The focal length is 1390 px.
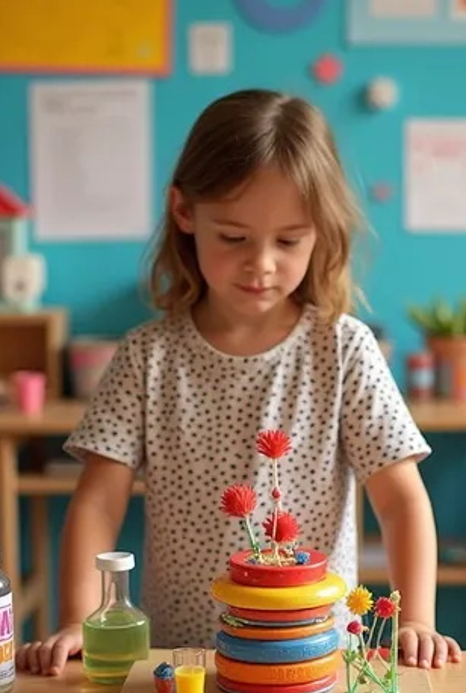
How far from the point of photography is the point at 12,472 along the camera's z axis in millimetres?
2911

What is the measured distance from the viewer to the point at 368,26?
10.6 feet

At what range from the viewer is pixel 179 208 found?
1736 mm

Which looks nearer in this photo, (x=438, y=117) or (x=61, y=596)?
(x=61, y=596)

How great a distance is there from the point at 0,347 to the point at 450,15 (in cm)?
130

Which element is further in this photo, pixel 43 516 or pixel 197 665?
pixel 43 516

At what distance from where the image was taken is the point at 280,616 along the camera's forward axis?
1236 mm

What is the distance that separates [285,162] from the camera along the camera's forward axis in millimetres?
1602

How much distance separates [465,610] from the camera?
3.32 meters

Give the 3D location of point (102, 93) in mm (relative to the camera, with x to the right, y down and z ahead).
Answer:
(-303, -586, 3249)

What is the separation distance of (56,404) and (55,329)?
0.18 meters

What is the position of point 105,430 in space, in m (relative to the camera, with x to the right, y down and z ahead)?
(-0.16, 0.10, 1.69)

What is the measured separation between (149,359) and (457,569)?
4.66 ft

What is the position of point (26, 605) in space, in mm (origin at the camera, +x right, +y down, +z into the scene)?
(-461, 579, 3104)

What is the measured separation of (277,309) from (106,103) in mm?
1598

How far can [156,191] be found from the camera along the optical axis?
3.26m

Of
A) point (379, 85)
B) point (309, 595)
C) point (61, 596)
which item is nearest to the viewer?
point (309, 595)

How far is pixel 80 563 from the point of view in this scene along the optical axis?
5.35 feet

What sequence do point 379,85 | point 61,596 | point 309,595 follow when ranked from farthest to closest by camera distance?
point 379,85 → point 61,596 → point 309,595

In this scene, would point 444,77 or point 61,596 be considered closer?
point 61,596

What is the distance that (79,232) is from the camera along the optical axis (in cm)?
328

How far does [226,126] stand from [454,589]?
1940 mm

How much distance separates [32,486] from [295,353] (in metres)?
1.31
